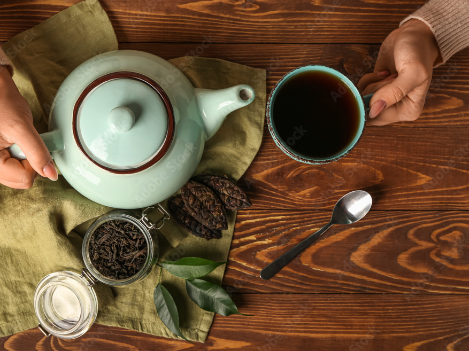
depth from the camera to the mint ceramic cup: 17.8 inches.
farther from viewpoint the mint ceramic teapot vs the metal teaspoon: The metal teaspoon.
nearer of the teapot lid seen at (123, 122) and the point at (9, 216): The teapot lid seen at (123, 122).
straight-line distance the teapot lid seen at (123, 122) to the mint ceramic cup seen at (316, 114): 7.9 inches.
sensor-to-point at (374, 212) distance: 20.8 inches.
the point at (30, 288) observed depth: 19.7 inches.
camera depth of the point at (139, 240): 18.9 inches.
